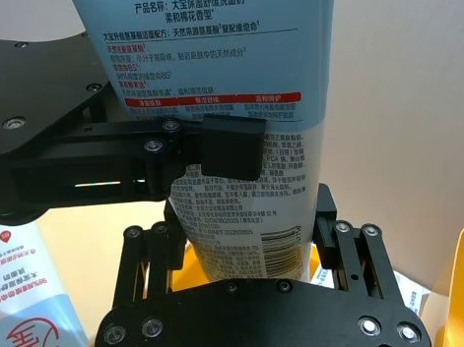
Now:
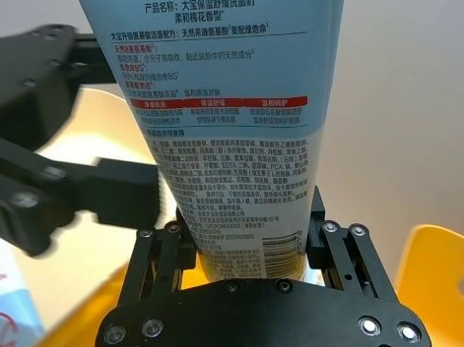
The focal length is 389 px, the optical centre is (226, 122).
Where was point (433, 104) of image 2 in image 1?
out of view
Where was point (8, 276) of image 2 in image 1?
[47, 281]
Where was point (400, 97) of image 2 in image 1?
[443, 93]
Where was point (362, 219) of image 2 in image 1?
[400, 219]
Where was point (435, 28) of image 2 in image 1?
out of view
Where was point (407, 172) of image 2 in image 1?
[450, 170]
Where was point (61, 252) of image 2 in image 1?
[96, 255]
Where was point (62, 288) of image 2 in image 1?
[99, 292]
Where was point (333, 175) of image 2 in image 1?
[370, 174]
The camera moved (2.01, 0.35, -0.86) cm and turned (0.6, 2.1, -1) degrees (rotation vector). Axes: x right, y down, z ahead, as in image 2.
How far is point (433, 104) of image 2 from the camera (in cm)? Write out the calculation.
Same point in image 1: out of view, so can't triangulate
Depth ≈ 34.9 cm
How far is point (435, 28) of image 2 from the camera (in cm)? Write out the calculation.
Same point in image 1: out of view, so can't triangulate
Depth ≈ 32.8 cm
